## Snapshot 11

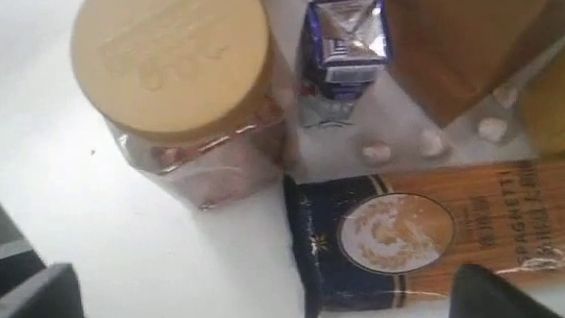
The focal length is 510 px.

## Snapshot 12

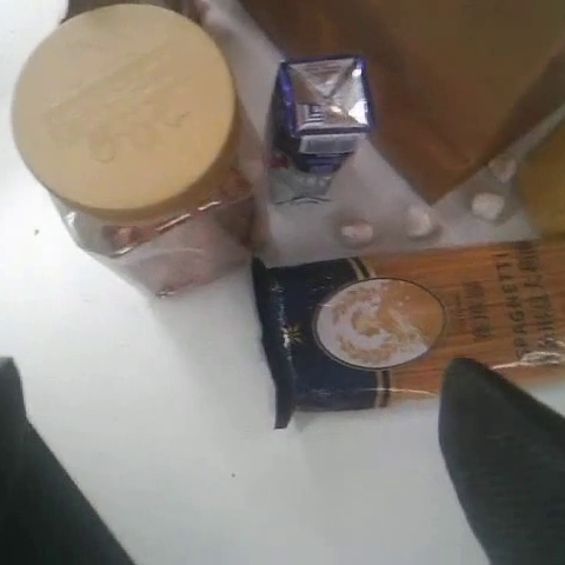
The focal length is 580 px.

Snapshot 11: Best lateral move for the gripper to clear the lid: right.
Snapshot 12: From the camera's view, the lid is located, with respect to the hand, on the left.
